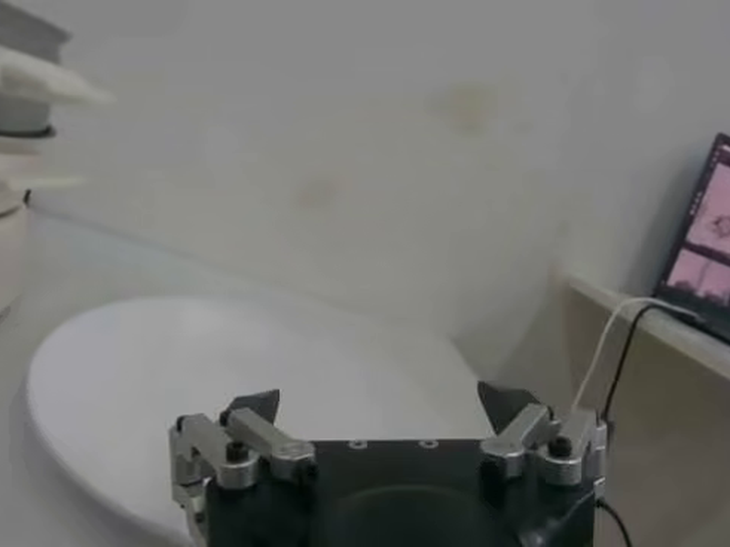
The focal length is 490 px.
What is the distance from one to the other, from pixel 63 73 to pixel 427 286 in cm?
53.2

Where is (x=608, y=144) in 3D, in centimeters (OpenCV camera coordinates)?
(36.0, -18.9, 72.7)

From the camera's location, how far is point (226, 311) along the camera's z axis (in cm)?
48.8

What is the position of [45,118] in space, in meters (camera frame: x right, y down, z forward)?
(-0.229, -0.111, 0.346)

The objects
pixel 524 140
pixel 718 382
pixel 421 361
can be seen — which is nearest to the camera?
pixel 421 361

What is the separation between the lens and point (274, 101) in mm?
651

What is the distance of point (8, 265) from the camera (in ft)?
1.16

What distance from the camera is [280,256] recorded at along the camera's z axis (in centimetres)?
69.2

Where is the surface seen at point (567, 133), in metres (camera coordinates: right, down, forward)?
(0.293, -0.203, 0.714)

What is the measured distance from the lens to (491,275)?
74.4 centimetres

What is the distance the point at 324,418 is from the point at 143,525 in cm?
19.6

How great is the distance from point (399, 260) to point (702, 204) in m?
0.46

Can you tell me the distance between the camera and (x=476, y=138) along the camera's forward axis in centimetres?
69.7

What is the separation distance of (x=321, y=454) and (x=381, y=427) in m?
0.27

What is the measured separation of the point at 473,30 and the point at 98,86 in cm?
49.7

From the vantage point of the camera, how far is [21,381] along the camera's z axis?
1.045 ft

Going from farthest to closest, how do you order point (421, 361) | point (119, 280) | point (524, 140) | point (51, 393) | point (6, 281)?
1. point (524, 140)
2. point (421, 361)
3. point (119, 280)
4. point (6, 281)
5. point (51, 393)

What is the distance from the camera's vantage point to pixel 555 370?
794 millimetres

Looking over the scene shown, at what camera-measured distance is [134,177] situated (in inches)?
25.39

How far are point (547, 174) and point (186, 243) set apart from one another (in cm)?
52.7

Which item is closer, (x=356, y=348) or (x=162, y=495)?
(x=162, y=495)

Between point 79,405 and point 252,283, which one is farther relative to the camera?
point 252,283
